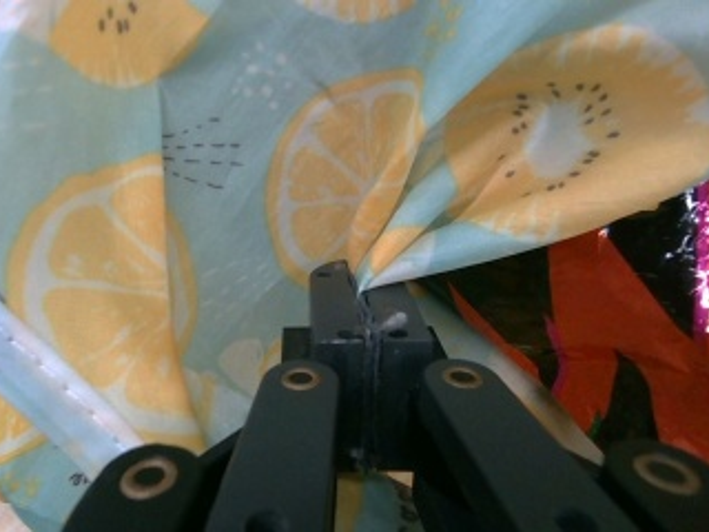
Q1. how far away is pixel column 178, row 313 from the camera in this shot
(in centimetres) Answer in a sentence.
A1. In this image, the depth of pixel column 178, row 313 is roughly 13.7 cm.

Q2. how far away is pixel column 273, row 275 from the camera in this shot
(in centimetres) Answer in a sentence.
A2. In this image, the depth of pixel column 273, row 275 is roughly 14.8 cm.

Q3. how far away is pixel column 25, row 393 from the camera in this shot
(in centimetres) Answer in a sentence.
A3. In this image, the depth of pixel column 25, row 393 is roughly 9.7 cm.

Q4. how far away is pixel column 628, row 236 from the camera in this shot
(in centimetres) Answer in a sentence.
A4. In this image, the depth of pixel column 628, row 236 is roughly 12.5 cm.

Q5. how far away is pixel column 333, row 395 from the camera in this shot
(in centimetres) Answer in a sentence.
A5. In this image, the depth of pixel column 333, row 395 is roughly 6.8 cm.

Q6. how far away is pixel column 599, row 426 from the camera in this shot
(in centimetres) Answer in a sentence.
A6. In this image, the depth of pixel column 599, row 426 is roughly 12.5 cm.

